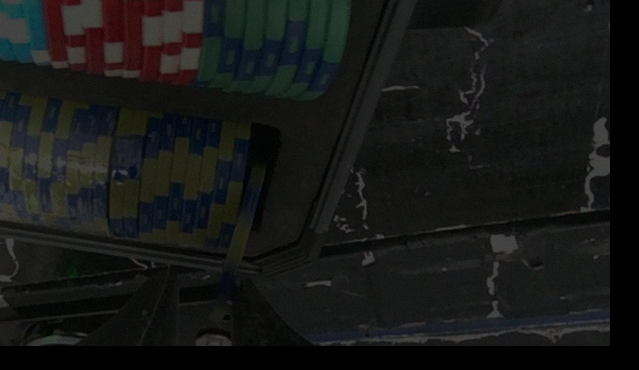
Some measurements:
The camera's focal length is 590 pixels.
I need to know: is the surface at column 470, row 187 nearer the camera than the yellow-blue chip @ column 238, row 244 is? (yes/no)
No.
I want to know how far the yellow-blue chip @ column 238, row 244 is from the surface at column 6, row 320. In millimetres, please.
239 mm.
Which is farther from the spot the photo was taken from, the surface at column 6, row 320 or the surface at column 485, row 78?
The surface at column 6, row 320.
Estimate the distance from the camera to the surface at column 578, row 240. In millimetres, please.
248 mm.
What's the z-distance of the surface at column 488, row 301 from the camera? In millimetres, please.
279 mm.
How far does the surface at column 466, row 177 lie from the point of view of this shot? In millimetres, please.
222 mm.
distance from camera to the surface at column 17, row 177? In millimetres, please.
128 mm.
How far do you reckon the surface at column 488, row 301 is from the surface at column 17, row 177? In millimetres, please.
220 mm.
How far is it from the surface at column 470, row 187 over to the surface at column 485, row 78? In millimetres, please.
48 mm.
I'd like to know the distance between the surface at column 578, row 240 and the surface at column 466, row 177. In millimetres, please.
61 mm.
